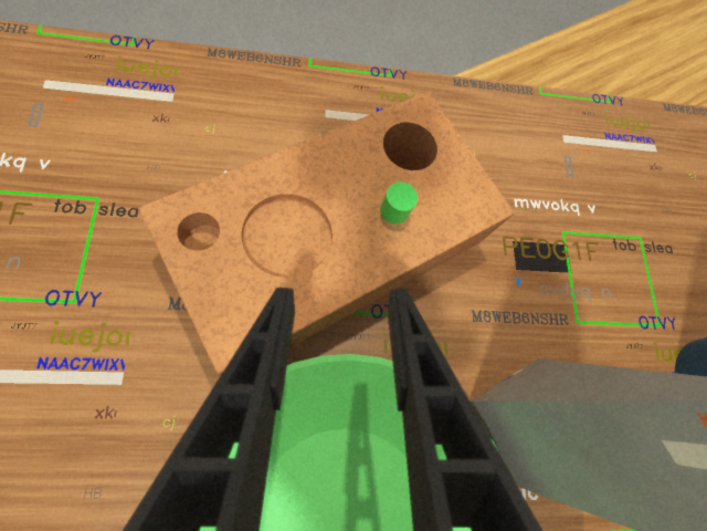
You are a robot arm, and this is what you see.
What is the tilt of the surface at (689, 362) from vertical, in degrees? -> 6 degrees
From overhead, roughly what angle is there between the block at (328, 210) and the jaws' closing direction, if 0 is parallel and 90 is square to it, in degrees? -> 31 degrees
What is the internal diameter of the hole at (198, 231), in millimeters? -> 18 mm
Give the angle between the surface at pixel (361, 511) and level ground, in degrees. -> 0 degrees
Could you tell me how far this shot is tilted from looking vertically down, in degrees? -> 20 degrees
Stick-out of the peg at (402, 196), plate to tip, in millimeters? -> 15 mm
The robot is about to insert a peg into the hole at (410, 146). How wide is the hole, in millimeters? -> 29 mm
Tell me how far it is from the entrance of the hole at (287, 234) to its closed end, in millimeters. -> 5 mm
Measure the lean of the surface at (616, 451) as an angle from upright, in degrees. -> 0 degrees
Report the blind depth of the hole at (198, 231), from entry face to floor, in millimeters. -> 14 mm
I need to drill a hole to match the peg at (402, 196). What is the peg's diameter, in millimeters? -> 14 mm
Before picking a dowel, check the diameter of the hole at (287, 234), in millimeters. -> 41 mm
